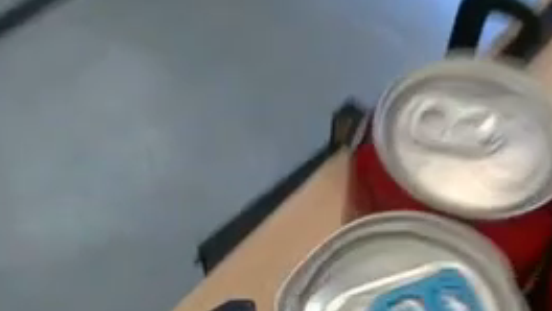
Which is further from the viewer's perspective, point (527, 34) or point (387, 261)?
point (527, 34)

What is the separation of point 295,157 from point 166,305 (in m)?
0.446

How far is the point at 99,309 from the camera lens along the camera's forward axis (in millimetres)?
1365

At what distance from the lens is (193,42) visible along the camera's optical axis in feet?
5.919

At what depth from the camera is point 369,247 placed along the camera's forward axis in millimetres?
143

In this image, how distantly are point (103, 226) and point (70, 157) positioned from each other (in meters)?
0.204

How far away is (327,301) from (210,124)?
1517 mm

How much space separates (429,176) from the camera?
167 millimetres

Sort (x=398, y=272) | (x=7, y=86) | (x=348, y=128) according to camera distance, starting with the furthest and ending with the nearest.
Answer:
1. (x=7, y=86)
2. (x=348, y=128)
3. (x=398, y=272)

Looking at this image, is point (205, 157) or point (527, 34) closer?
point (527, 34)

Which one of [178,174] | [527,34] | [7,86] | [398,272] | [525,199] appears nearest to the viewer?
[398,272]

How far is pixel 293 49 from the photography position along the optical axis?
5.882 feet

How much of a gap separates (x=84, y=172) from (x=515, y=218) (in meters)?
1.482

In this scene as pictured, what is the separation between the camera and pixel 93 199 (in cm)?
152.2

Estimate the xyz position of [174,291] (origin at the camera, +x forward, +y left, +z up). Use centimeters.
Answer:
(138.6, 19.9, -27.4)

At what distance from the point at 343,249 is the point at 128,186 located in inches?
56.49

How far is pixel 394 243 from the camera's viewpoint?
14.3 cm

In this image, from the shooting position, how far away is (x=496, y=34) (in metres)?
0.592

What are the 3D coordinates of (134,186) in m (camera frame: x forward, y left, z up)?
(1.538, 0.300, -0.072)

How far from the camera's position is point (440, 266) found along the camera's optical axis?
141 mm

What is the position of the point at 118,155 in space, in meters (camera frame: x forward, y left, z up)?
(1.592, 0.346, -0.004)

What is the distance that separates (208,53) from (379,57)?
17.20 inches

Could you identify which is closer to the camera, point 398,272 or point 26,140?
point 398,272
